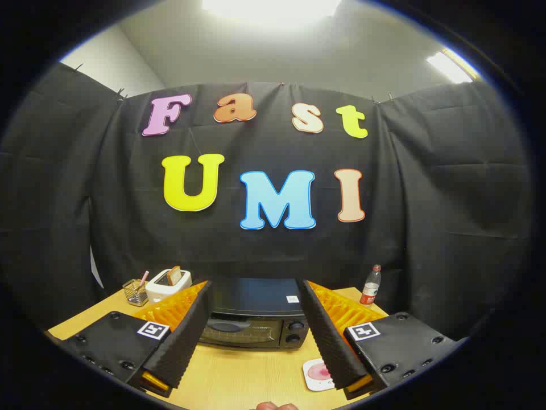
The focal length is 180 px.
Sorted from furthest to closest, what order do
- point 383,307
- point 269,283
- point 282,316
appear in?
point 383,307, point 269,283, point 282,316

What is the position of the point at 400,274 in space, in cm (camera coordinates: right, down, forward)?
(77.4, 47.2, 82.0)

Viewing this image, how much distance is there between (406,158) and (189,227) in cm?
124.4

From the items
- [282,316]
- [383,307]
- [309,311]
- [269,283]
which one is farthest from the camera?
[383,307]

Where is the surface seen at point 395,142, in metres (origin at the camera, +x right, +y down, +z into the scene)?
(0.758, -0.437, 0.870)

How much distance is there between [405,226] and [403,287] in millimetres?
420

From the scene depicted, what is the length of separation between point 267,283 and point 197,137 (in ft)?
2.547

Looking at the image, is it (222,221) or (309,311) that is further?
(222,221)

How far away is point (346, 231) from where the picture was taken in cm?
86.1

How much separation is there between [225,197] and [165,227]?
1.085 ft

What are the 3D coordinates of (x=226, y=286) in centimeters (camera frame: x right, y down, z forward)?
(-14.3, 29.0, 50.5)

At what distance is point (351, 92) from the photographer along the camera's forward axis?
99.2 cm

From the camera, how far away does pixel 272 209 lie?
815mm

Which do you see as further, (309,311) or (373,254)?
(373,254)

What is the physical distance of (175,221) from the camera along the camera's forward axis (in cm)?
74.9

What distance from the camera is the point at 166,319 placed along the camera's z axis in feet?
0.220

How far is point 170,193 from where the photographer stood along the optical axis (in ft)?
2.446

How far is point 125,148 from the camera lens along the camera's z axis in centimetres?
69.8

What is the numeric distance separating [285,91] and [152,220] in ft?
3.422

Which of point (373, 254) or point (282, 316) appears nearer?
point (282, 316)

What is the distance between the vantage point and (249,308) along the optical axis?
0.374 meters

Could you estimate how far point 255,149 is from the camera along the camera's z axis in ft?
2.654

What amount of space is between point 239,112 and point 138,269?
104.9 cm
